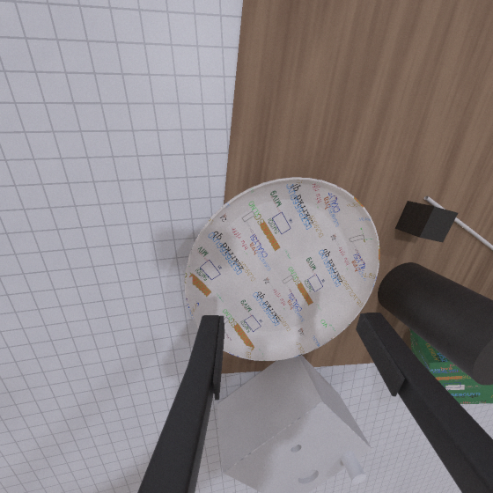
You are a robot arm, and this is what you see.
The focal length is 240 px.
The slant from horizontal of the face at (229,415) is 90 degrees.
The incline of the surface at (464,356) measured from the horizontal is 89 degrees.
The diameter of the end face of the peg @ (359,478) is 0.5 inches.
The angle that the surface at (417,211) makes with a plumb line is 0 degrees.
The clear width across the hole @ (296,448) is 0.3 inches.
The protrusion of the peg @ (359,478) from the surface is 0.6 inches.
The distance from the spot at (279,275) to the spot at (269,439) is 4.8 inches.
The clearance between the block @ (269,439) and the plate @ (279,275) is 0.4 inches.
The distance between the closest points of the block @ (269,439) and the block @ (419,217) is 5.3 inches.
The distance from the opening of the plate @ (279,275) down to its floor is 0.6 inches.
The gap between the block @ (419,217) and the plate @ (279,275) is 1.1 inches.
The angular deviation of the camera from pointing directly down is 24 degrees.
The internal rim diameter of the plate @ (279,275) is 5.7 inches.
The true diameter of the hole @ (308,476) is 0.7 inches.
